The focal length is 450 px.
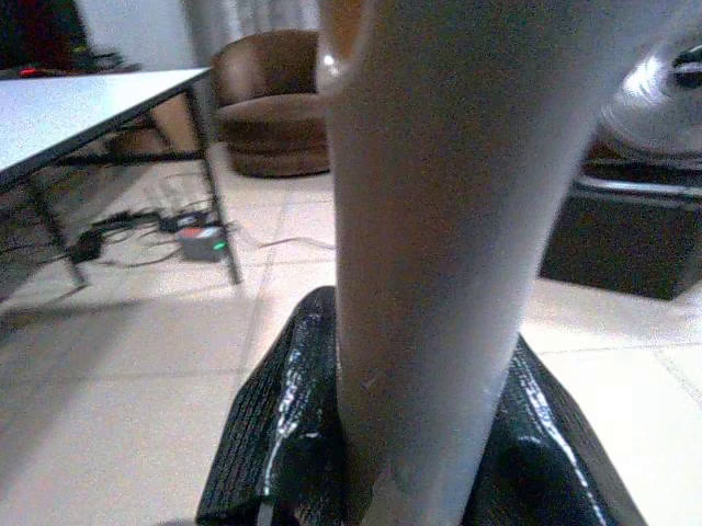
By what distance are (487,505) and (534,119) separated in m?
0.05

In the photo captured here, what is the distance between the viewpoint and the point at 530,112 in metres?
0.05

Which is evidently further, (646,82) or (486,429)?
(646,82)

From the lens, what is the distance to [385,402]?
55mm

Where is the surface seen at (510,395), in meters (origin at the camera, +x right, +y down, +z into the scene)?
(0.021, 0.018, 0.060)

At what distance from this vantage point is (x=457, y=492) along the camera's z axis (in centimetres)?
6.1

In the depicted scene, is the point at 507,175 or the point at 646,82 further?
the point at 646,82

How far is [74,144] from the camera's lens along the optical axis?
27.67 inches

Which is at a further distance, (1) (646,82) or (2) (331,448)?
(1) (646,82)

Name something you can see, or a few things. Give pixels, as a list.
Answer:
- broom handle (461, 220)

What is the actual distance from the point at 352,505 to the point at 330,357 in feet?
0.07

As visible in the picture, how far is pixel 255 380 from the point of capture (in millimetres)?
64

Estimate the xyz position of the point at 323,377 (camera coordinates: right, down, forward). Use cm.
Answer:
(-0.4, 1.6, 6.1)

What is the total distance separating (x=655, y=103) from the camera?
1032 millimetres

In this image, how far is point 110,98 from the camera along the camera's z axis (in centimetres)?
90.5

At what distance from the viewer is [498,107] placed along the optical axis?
4.6 cm

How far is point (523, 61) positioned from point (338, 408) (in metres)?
0.05

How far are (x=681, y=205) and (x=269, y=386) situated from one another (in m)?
1.26
